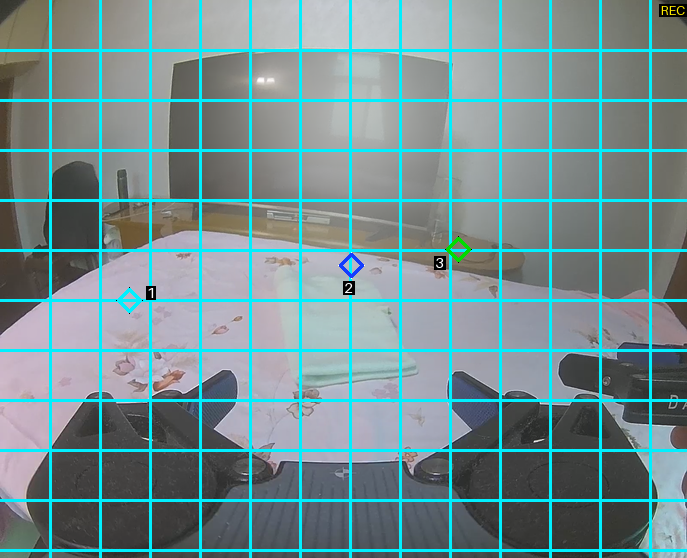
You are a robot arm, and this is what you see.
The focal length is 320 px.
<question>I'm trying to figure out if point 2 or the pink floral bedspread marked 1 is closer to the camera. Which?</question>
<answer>the pink floral bedspread marked 1</answer>
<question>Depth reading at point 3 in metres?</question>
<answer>1.288 meters</answer>
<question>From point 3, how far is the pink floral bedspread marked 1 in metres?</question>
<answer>1.203 meters</answer>
